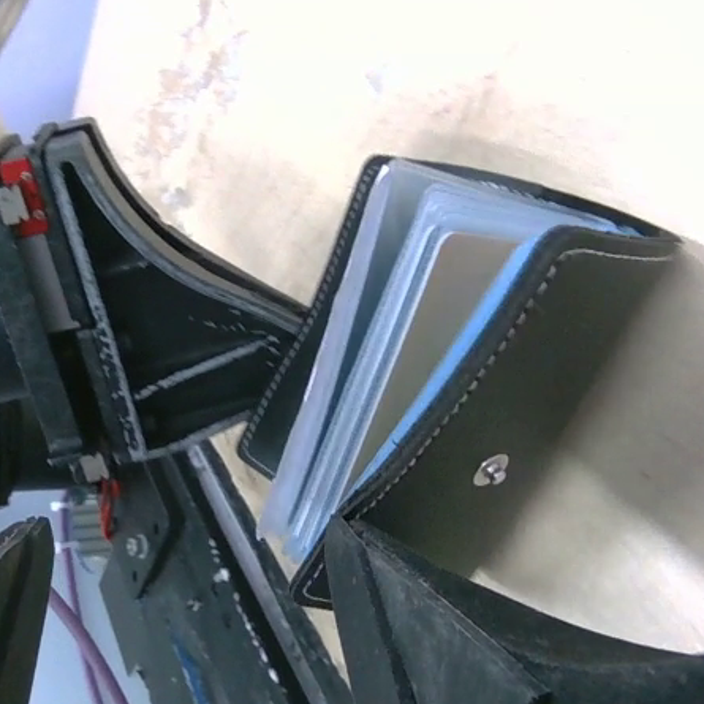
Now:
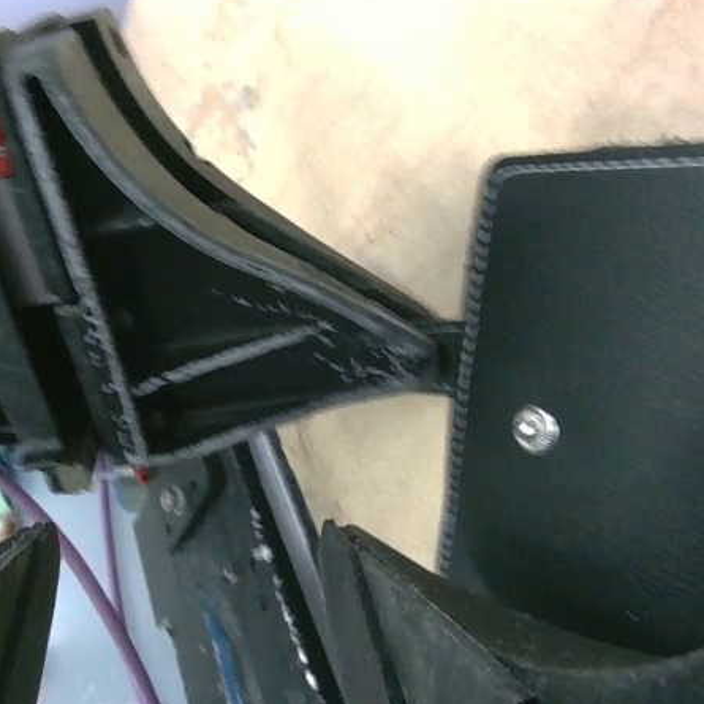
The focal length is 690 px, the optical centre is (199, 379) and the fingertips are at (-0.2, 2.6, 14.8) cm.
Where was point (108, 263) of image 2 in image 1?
[113, 297]
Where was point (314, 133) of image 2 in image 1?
[237, 221]
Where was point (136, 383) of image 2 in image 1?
[137, 390]
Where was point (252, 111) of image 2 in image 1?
[185, 208]
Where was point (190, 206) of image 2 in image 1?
[172, 253]
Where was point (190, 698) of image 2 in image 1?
out of view
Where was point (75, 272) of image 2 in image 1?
[93, 303]
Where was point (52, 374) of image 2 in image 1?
[75, 385]
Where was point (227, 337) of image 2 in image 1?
[201, 352]
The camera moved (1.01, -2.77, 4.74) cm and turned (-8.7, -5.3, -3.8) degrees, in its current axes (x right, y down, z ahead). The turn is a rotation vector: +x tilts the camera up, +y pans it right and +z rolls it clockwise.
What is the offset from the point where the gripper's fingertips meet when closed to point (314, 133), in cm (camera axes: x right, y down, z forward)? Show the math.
Same point in image 1: (237, 221)
Lens distortion: small
Corrected for the turn = (237, 221) rotated by (8.7, 5.3, 3.8) degrees = (320, 109)
Shift in y = 109 − 133 = -24 px
Pixels from centre = 109 − 379 = -270 px
Depth = (focal length × move down − pixels from centre × move ahead) / shift = (690 × (-2.77) − (-270) × 4.74) / (-24) = (-1911.3 − (-1279.8)) / (-24) = -631.5 / (-24) = 26.3 cm
Right of the camera = (x − centre x) × depth / focal length = (314 − 199) × 26.3 / 690 = 4.4 cm
Down from the camera = (y − centre y) × depth / focal length = (133 − 379) × 26.3 / 690 = -9.4 cm
From the fingertips = (right, down, depth) − fingertips = (4.4, -9.4, 26.3) − (-0.2, 2.6, 14.8) = (4.6, -12.0, 11.5) cm
Between the fingers? no
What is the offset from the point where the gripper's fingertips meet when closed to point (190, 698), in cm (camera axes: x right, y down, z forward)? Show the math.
Same point in image 1: out of view, so can't triangulate
Estimated depth ≈ 33.5 cm
Right of the camera = (x − centre x) × depth / focal length = (190 − 199) × 33.5 / 690 = -0.4 cm
Down from the camera = (y − centre y) × depth / focal length = (698 − 379) × 33.5 / 690 = 15.5 cm
From the fingertips = (right, down, depth) − fingertips = (-0.4, 15.5, 33.5) − (-0.2, 2.6, 14.8) = (-0.2, 12.9, 18.7) cm
Between the fingers? no
